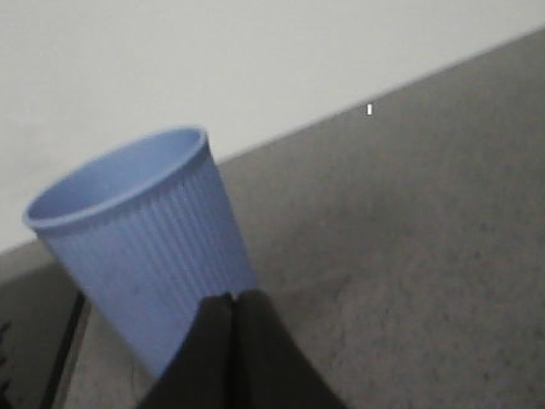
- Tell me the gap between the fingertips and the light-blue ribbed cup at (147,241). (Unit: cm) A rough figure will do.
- 12 cm
